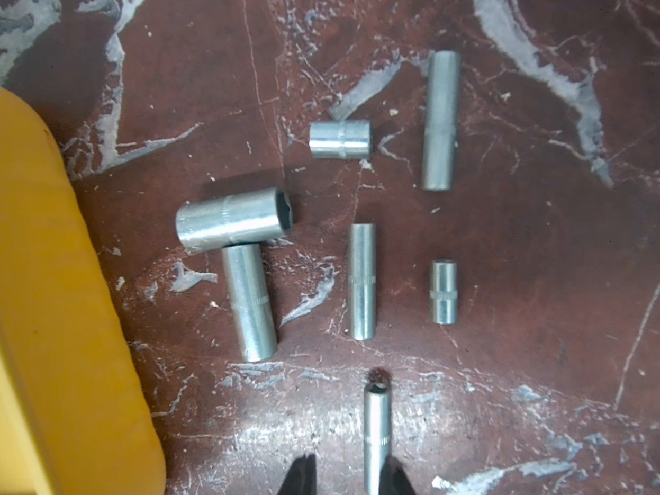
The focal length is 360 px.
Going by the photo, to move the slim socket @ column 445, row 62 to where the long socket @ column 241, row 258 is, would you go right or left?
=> left
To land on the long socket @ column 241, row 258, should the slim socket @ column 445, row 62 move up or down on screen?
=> down
